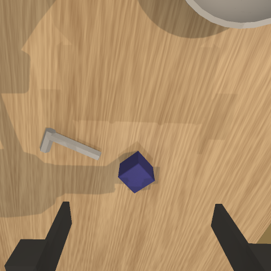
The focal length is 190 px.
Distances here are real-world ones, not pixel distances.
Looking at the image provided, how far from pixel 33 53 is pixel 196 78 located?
0.434 ft

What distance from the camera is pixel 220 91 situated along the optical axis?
0.16 m

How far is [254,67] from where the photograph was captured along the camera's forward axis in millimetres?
154

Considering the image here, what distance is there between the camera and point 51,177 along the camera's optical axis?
0.20 metres

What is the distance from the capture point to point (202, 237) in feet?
0.75

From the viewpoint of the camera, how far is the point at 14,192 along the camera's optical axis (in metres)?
0.20

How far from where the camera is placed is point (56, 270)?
26.0 centimetres

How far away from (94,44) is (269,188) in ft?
0.70

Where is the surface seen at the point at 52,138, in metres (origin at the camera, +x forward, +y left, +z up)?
(0.168, 0.076, -0.003)

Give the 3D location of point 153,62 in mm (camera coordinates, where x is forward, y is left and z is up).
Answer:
(151, -14, 58)

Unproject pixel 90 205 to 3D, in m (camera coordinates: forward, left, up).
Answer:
(0.211, 0.052, -0.079)

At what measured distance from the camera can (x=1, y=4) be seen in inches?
5.25

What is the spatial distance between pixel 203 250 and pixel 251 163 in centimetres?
12.8

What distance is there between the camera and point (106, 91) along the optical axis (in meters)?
0.16

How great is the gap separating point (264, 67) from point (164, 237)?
0.660 feet

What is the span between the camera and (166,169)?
19.2 centimetres
